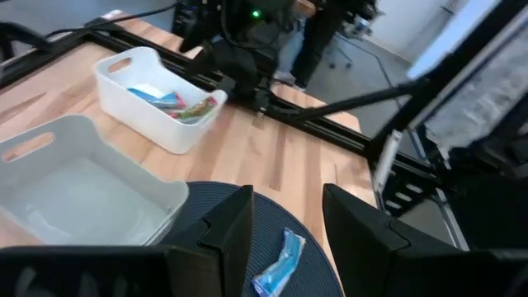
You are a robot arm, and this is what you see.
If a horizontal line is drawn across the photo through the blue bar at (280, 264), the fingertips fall above it.
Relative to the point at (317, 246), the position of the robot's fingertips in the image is higher.
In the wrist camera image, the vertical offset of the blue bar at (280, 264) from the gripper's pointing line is 22.6 centimeters down.
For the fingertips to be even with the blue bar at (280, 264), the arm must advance 20.6 centimeters.
